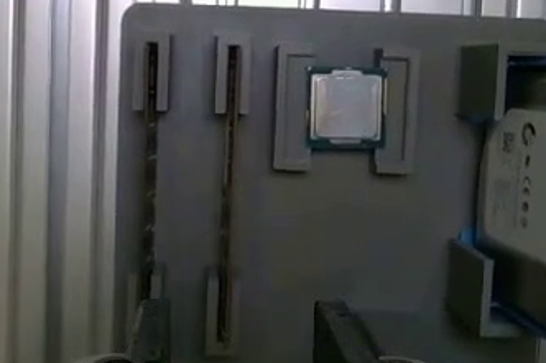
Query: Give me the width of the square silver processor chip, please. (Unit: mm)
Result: 33 millimetres, roughly.
